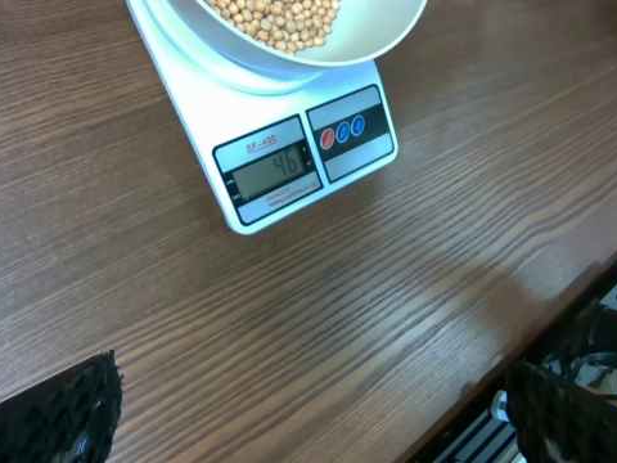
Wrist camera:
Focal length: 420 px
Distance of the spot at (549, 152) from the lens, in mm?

444mm

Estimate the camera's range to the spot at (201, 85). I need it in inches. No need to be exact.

10in

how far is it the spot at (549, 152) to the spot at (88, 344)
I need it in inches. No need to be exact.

18in

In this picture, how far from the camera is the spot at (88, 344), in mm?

251mm

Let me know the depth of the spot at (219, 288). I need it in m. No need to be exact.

0.29m

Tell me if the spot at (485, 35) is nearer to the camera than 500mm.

yes

